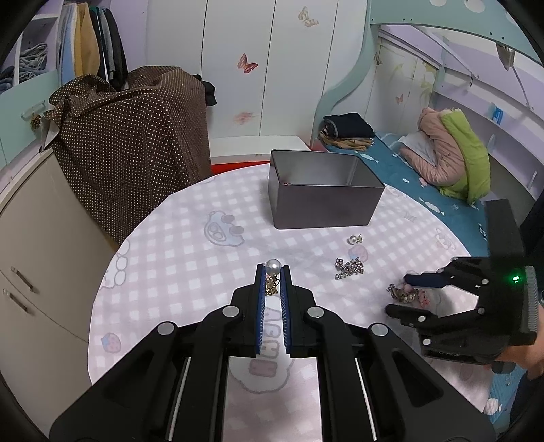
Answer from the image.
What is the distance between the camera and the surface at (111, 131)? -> 444 mm
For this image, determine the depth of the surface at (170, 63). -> 863 mm
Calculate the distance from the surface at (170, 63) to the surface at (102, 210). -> 911 mm
